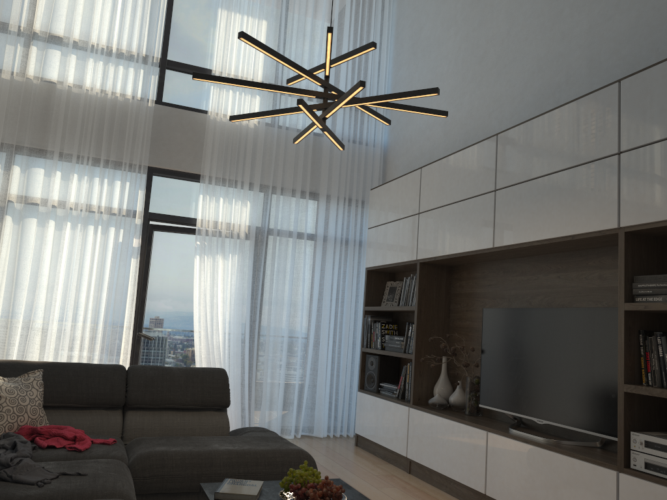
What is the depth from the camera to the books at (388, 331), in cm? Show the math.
Opposite edges: (384, 322), (384, 349)
Real span across the view: about 25.3 cm
Span in the image = 349 - 322 = 27 px
Focal length: about 580 px
Distance = focal length * real span / span in the image = 580 * 25.3 / 27 = 543.5 cm
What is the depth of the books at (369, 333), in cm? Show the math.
Opposite edges: (370, 315), (370, 347)
Real span across the view: about 31.3 cm
Span in the image = 347 - 315 = 32 px
Distance = focal length * real span / span in the image = 580 * 31.3 / 32 = 567.3 cm
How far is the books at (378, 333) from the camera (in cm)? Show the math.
Opposite edges: (380, 321), (376, 349)
Real span across the view: about 26.6 cm
Span in the image = sqrt((380 - 376)^2 + (349 - 321)^2) = 28 px
Distance = focal length * real span / span in the image = 580 * 26.6 / 28 = 551.0 cm
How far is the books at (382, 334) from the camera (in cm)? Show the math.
Opposite edges: (384, 322), (384, 349)
Real span across the view: about 25.7 cm
Span in the image = 349 - 322 = 27 px
Distance = focal length * real span / span in the image = 580 * 25.7 / 27 = 552.1 cm
